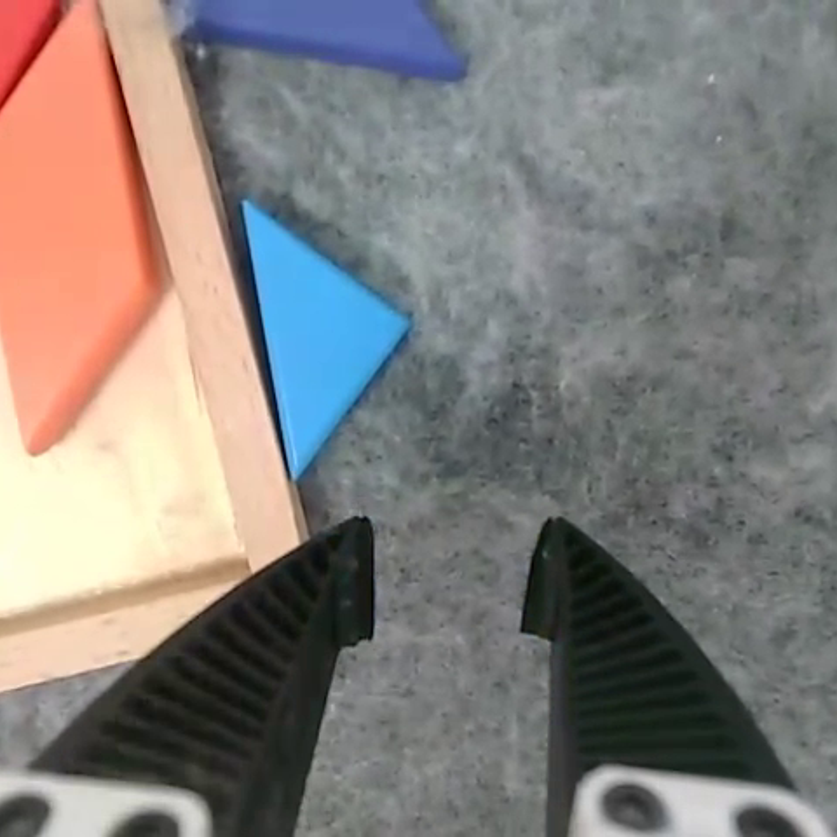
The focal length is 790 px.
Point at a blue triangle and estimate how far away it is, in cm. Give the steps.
Pixel: (314, 333)
Opposite edges: (266, 340), (405, 316)
Size in the image = √((405 − 266)² + (340 − 316)²) = 141 px
Actual size ≈ 2.5 cm
Depth = focal length × actual size / size in the image = 790 × 2.5 / 141 = 14.0 cm
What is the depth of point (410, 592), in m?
0.150
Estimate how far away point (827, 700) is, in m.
0.156
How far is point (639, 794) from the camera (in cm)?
7.5
